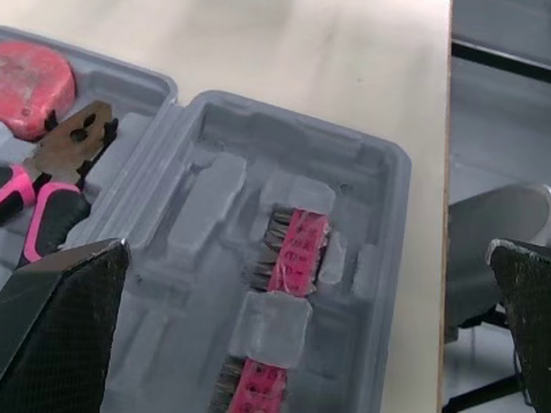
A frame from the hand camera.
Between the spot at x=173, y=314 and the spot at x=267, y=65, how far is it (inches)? 7.6
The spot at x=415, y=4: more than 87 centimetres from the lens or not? no
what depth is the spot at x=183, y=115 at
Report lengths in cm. 27.5
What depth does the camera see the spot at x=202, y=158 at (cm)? 26.8
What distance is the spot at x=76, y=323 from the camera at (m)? 0.074
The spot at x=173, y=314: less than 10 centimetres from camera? no
